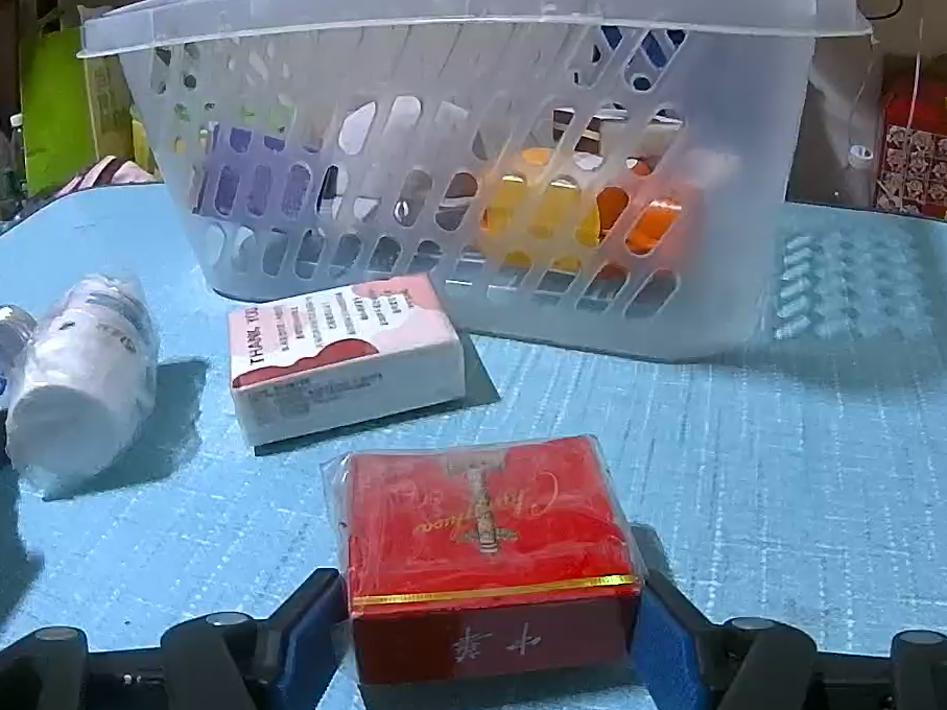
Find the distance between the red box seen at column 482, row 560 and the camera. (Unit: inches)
Depth: 5.4 inches.
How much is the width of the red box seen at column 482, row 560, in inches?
Best guess: 2.0 inches.
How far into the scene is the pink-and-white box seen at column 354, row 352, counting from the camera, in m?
Looks like 0.229 metres.
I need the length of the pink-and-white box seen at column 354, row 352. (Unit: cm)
6.9 centimetres, roughly.
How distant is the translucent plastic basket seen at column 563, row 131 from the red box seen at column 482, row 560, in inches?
I get 5.4 inches.
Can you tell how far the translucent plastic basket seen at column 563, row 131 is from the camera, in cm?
About 21.9 centimetres.
